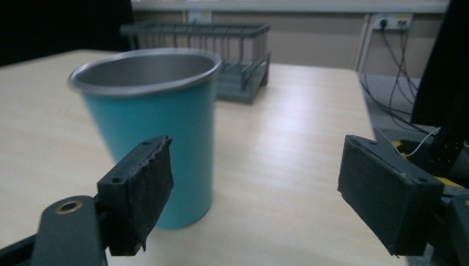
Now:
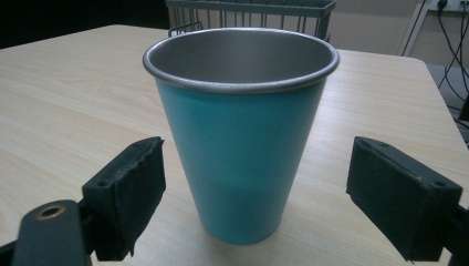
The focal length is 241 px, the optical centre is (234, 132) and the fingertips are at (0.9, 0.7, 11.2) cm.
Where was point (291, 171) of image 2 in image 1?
[209, 162]
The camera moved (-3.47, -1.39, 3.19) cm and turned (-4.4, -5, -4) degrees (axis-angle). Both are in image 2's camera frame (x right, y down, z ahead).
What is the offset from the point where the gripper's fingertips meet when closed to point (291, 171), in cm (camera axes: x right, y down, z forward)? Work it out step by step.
In image 1: (209, 162)
Lens distortion: small
Without the rotation = (209, 162) rotated by (4.4, 5, 4) degrees = (229, 142)
Parallax in x = 229 - 291 = -62 px
Pixels from centre = 229 - 234 = -5 px
Depth = (focal length * move right - pixels from centre * move ahead) / parallax = (241 * (-3.47) - (-5) * 3.19) / (-62) = (-836.27 - (-15.95)) / (-62) = -820.32 / (-62) = 13.2 cm
Right of the camera = (x - centre x) * depth / focal length = (291 - 234) * 13.2 / 241 = 3.1 cm
Down from the camera = (y - centre y) * depth / focal length = (171 - 132) * 13.2 / 241 = 2.1 cm
From the fingertips = (right, down, depth) - fingertips = (3.1, 2.1, 13.2) - (0.9, 0.7, 11.2) = (2.2, 1.4, 2.0) cm
Is that point where the fingertips would close? no
